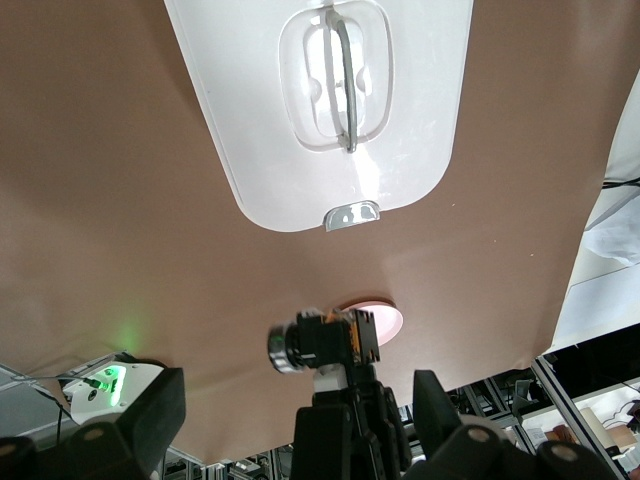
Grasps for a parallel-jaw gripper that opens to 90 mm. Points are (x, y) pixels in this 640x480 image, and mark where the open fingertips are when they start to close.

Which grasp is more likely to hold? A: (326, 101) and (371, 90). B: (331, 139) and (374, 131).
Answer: A

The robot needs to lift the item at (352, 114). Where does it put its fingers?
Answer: [[331, 93], [365, 85]]

